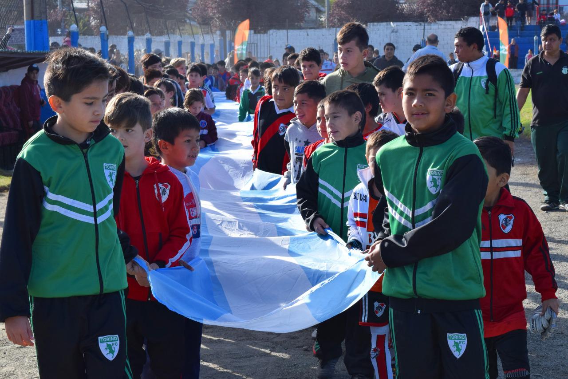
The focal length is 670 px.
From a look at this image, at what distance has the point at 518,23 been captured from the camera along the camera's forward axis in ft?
122

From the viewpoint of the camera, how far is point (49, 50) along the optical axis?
16.2 m

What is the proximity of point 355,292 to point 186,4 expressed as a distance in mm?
58109

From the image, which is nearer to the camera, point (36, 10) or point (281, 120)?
point (281, 120)

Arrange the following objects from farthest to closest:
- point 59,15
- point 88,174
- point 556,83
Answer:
point 59,15 > point 556,83 > point 88,174

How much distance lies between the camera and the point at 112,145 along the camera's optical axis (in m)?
3.02

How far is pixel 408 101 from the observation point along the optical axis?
298 centimetres

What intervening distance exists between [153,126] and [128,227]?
0.84 m

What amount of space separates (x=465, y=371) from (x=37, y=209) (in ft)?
6.31

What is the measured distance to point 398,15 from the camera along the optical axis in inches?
2028

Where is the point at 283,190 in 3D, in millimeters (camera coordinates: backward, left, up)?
(-5809, 6, -6)

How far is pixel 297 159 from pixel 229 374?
1917 millimetres

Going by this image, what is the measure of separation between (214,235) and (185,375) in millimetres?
1250

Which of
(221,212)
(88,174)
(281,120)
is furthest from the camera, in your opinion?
(281,120)

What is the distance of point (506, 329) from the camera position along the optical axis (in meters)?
3.55

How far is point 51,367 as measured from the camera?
2850 millimetres

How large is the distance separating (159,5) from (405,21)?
19390mm

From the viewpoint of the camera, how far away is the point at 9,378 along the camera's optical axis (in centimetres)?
429

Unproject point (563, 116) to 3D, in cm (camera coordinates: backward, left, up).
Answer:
(-862, -361, 94)

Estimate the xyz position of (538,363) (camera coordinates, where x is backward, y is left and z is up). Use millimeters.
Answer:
(-4414, -1682, -1148)

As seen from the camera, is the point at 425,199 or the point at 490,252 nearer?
the point at 425,199

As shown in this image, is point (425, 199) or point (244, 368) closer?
point (425, 199)

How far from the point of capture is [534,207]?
8.94 meters
